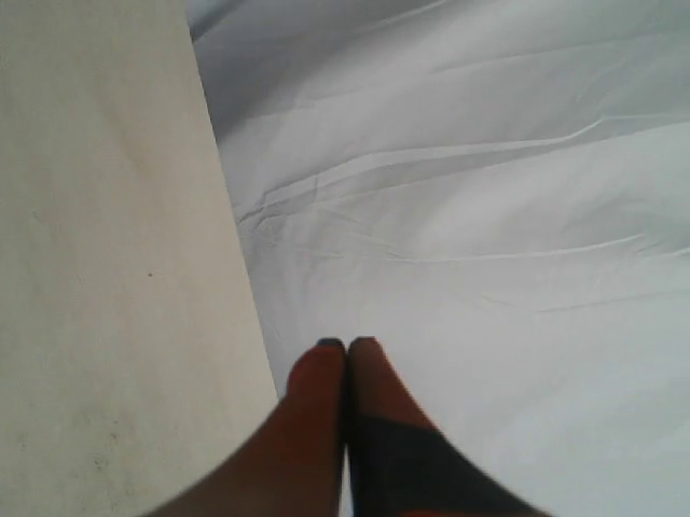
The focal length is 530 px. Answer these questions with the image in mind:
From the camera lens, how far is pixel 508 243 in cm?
80.0

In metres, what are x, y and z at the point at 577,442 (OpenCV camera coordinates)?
(0.374, 0.334, 0.858)

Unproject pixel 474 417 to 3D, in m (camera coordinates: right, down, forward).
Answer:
(0.215, 0.301, 0.875)

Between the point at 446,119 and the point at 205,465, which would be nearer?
the point at 205,465

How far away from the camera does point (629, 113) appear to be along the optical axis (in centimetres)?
73.4

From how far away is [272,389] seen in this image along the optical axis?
752 millimetres

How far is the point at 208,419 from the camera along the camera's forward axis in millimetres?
538

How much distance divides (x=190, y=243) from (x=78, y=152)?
182 millimetres

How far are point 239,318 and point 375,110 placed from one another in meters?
0.352

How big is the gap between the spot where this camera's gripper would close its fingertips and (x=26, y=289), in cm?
27.9

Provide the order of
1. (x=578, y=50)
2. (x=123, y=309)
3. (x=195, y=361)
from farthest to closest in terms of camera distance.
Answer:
1. (x=578, y=50)
2. (x=195, y=361)
3. (x=123, y=309)

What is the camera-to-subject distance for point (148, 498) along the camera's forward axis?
0.412 m

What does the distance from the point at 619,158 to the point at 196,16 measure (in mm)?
646

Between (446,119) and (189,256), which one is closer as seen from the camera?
(189,256)

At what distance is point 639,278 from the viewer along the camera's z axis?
78.6cm

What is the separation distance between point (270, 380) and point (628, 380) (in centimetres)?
54.7

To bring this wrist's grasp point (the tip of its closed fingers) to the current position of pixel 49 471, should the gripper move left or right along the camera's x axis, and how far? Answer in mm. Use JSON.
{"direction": "left", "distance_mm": 176}

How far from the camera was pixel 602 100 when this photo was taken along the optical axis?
734mm

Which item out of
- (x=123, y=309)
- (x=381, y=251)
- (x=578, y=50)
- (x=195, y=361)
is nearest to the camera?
(x=123, y=309)

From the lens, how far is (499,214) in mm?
790

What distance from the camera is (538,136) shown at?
75.6 centimetres

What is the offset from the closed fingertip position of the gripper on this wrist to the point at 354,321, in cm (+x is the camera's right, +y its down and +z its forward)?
(1.5, 11.1, 74.5)

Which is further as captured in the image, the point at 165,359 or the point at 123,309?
the point at 165,359

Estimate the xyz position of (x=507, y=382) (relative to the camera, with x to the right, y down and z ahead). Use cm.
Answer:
(26.1, 23.8, 85.3)

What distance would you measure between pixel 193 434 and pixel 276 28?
1.839ft

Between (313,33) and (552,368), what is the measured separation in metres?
0.626

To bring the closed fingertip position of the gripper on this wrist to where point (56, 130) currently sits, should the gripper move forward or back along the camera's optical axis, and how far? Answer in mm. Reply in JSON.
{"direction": "forward", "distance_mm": 249}
